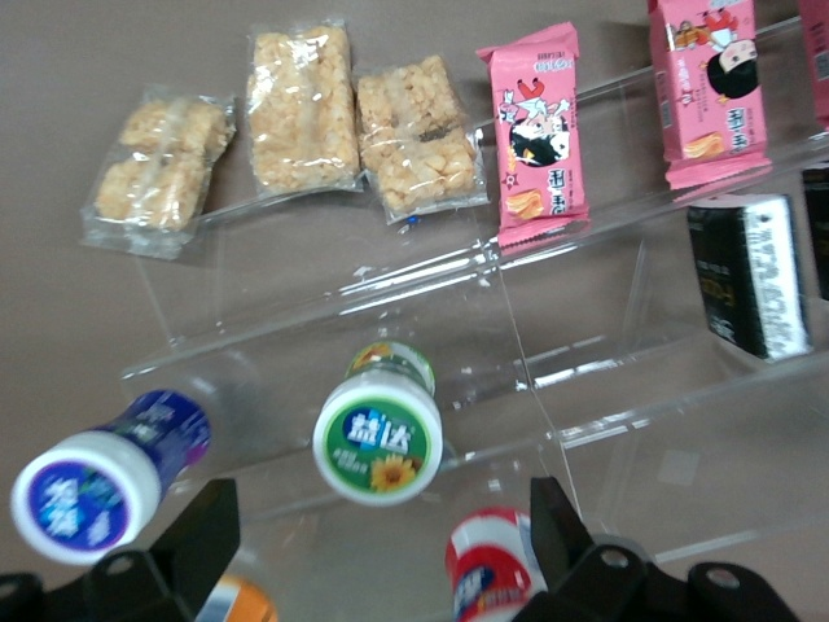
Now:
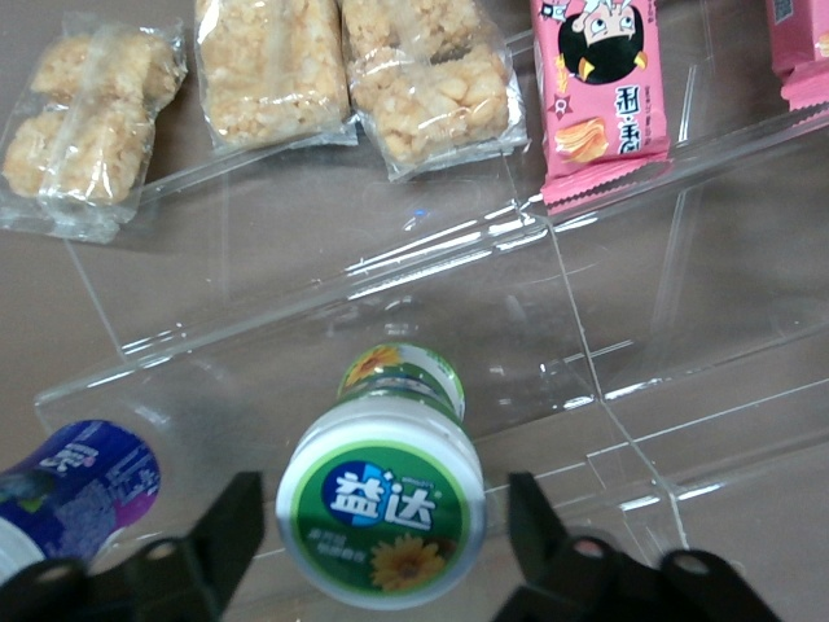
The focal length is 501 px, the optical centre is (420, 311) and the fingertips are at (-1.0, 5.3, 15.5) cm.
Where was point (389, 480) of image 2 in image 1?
[384, 419]
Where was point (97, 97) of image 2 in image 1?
[171, 151]
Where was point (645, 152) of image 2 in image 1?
[570, 213]
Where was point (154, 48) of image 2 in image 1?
[214, 115]
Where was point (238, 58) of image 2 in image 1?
[278, 127]
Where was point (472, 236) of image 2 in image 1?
[445, 266]
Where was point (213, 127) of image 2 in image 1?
[258, 179]
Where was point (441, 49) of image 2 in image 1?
[428, 129]
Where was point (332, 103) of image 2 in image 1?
[348, 166]
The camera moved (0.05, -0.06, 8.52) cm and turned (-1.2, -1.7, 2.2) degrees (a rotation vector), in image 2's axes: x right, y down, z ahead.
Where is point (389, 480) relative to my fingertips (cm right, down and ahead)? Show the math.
In image 1: (384, 419)
Lens distortion: small
Without the rotation = (384, 419) rotated by (1.2, 1.7, -2.2) degrees = (403, 409)
Parallax in y = 409 - 480 = -71 px
Pixels from centre = 409 - 311 = 98 px
Depth = (focal length · move down - pixels from centre · move ahead) / parallax = (501 · (-0.06) - 98 · 8.52) / (-71) = (-30.06 - 834.96) / (-71) = -865.02 / (-71) = 12.2 cm
Right of the camera = (x - centre x) · depth / focal length = (389 - 420) · 12.2 / 501 = -0.8 cm
Down from the camera = (y - centre y) · depth / focal length = (480 - 311) · 12.2 / 501 = 4.1 cm
From the fingertips = (right, down, depth) - fingertips = (-0.8, 4.1, 12.2) - (-1.0, 5.3, 15.5) = (0.2, -1.2, -3.3) cm
Between the fingers? maybe
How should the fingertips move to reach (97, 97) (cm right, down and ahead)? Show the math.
In image 1: (171, 151)
Lens distortion: small
Without the rotation = (171, 151) rotated by (1.2, 1.7, -2.2) degrees = (182, 151)
Parallax in x = 182 - 97 = 85 px
Pixels from centre = 182 - 420 = -238 px
Depth = (focal length · move right - pixels from centre · move ahead) / parallax = (501 · 0.05 - (-238) · 8.52) / 85 = (25.05 - (-2027.76)) / 85 = 2052.81 / 85 = 24.2 cm
Right of the camera ≈ -15.8 cm
Down from the camera ≈ -10.5 cm
From the fingertips = (right, down, depth) - fingertips = (-15.8, -10.5, 24.2) - (-1.0, 5.3, 15.5) = (-14.8, -15.8, 8.7) cm
Between the fingers? no
